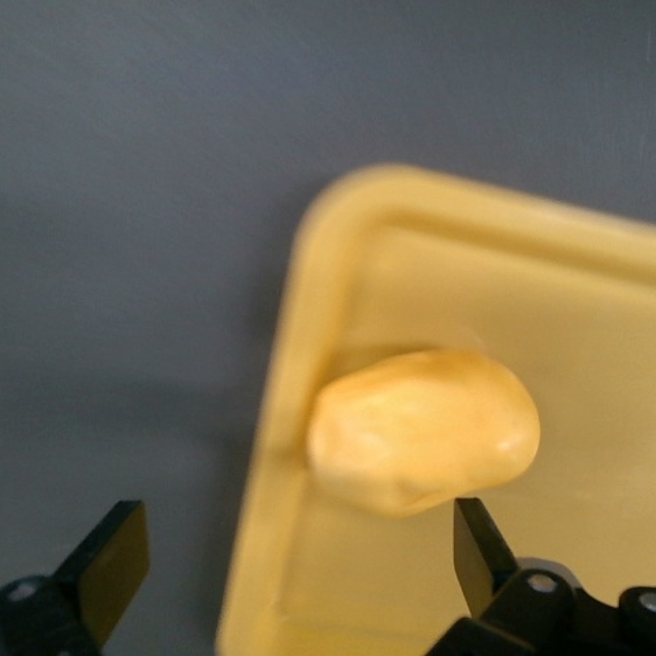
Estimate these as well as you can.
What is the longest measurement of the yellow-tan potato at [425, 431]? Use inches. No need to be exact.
4 in

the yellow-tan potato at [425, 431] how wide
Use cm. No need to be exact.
7 cm

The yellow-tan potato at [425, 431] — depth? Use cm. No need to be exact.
22 cm

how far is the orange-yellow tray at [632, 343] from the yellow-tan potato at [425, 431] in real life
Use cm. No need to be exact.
11 cm

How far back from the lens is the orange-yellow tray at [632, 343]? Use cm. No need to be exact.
25 cm

